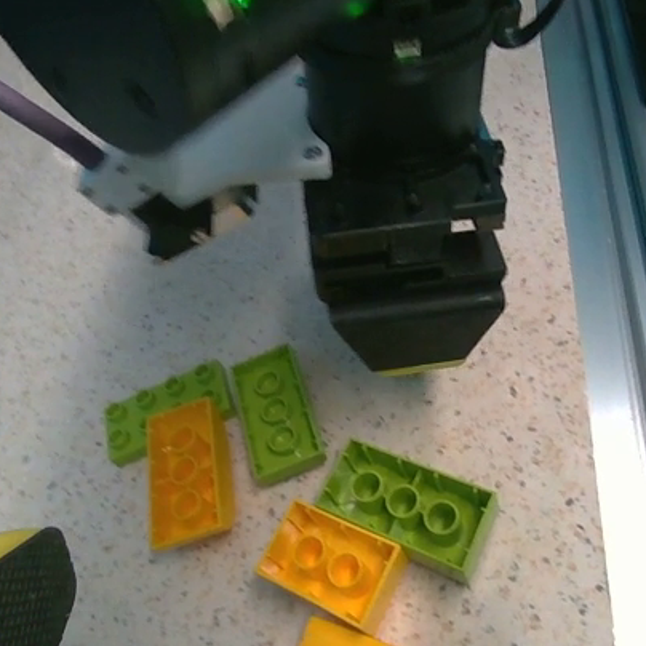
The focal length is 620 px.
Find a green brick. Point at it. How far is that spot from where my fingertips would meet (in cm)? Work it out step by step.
Where the fingertips would meet: at (368, 566), depth ~ 9.3 cm
Green brick: at (440, 515), depth ~ 23.6 cm
Forward = object depth - fingertip depth = 23.6 - 9.3 = 14.3 cm
Right of the fingertips ~ 2.9 cm
Down from the fingertips ~ 3.3 cm
Total distance = sqrt(forward**2 + right**2 + down**2) = sqrt(14.3**2 + 2.9**2 + 3.3**2) = 15.0 cm
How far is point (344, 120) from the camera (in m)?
0.181
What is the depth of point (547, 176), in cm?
34.3
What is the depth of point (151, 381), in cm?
32.9
